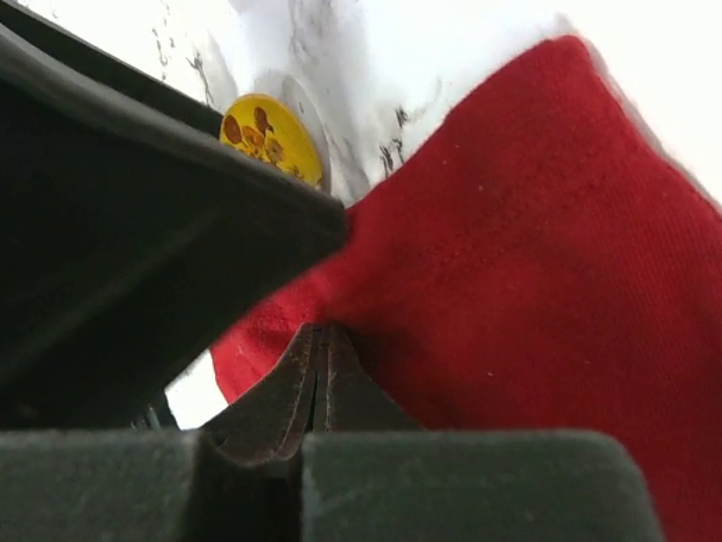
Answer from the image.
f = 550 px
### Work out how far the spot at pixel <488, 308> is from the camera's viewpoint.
10 cm from the camera.

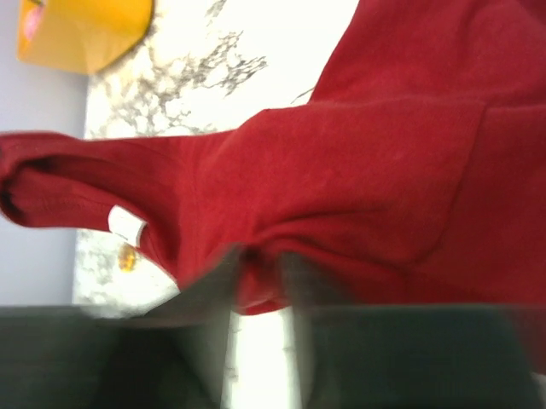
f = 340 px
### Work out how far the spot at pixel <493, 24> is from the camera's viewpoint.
15 cm from the camera.

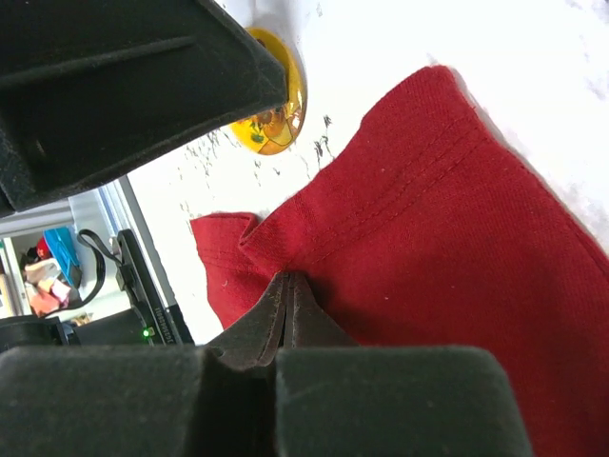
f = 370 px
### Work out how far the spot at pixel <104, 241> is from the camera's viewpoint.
44 cm from the camera.

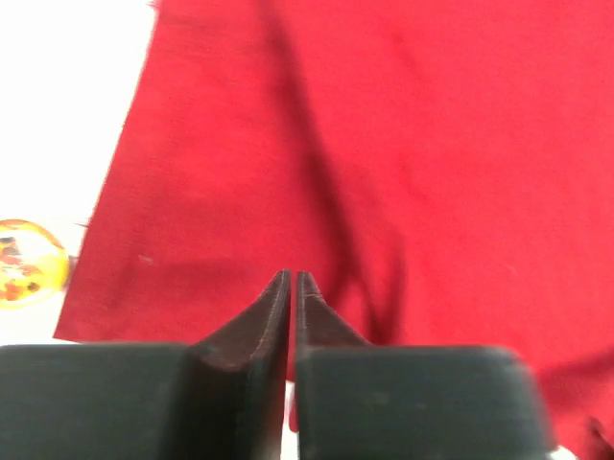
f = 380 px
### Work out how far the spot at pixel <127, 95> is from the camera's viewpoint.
18 cm from the camera.

